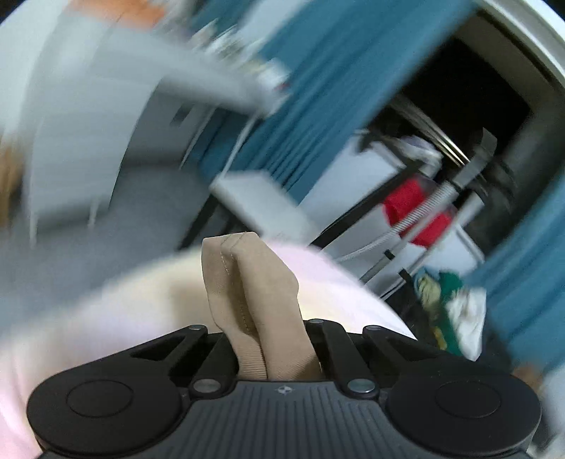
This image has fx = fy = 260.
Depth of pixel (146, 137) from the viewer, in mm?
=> Roughly 1193 millimetres from the viewpoint.
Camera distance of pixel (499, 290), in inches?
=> Its depth is about 46.4 inches.
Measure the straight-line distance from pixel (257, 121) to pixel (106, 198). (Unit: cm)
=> About 97.9 centimetres apart.
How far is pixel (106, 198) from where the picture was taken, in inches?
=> Somewhere near 32.2 inches.
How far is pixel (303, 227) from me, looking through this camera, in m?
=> Around 1.027 metres.
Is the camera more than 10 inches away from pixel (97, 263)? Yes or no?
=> Yes
